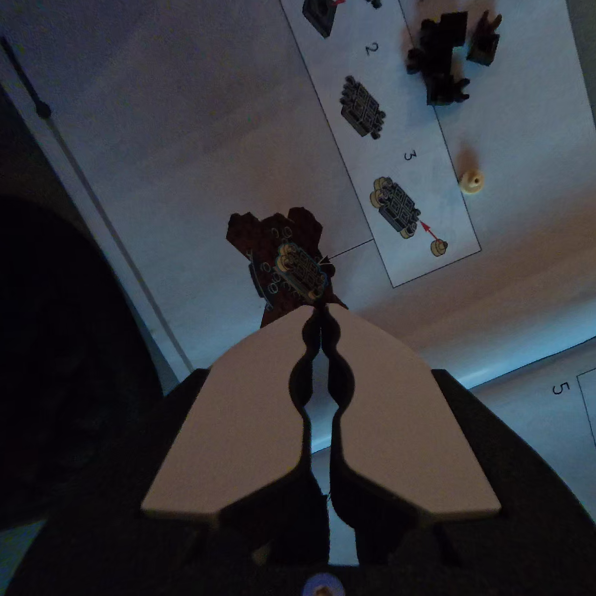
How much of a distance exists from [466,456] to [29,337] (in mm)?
146

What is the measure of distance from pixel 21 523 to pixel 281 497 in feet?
0.498

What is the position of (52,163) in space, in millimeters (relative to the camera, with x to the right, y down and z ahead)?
(-85, -45, 146)

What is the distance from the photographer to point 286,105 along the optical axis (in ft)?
0.448

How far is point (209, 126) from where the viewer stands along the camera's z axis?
0.459 feet

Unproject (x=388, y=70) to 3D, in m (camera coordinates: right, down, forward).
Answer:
(0.031, -0.074, 0.132)

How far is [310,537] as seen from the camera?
5.92 inches

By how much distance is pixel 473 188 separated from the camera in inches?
5.15

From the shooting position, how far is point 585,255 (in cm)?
12.5

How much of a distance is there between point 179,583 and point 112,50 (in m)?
0.155

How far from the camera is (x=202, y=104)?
13.9 cm

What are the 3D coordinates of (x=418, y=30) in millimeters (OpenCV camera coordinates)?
(40, -85, 130)

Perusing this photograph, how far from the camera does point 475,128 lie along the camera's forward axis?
0.431 feet

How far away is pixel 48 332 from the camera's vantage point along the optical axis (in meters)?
0.139

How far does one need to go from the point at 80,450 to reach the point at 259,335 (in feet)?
0.305

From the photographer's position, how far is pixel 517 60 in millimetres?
128

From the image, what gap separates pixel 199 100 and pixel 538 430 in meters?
0.180
